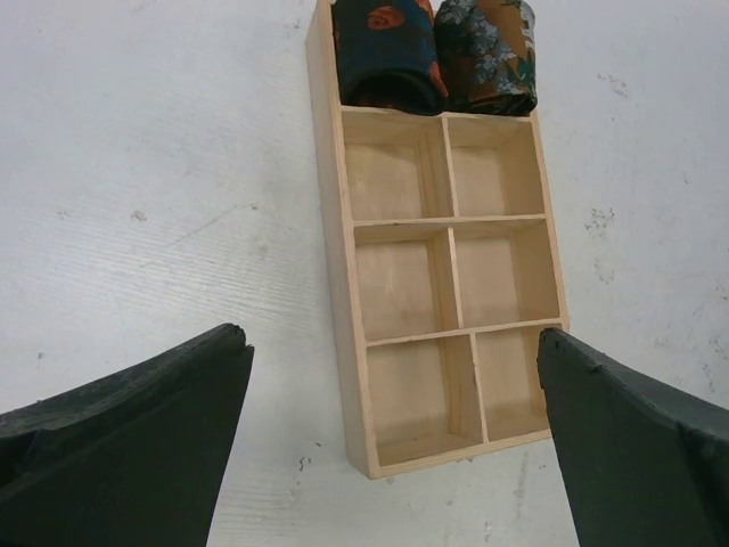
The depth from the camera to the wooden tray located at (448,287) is 351 mm.
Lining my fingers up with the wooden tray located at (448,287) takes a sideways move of 33 mm right.
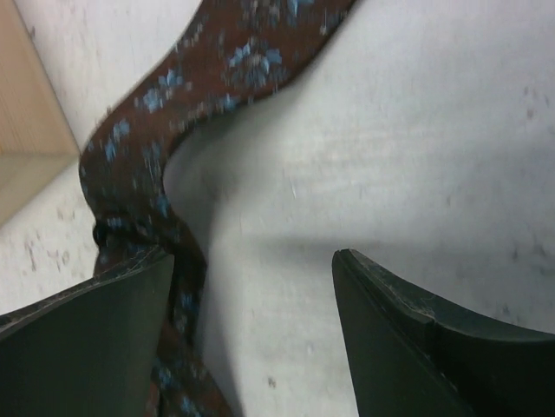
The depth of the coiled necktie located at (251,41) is 185 mm.
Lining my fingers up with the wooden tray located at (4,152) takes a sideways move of 139 mm left.
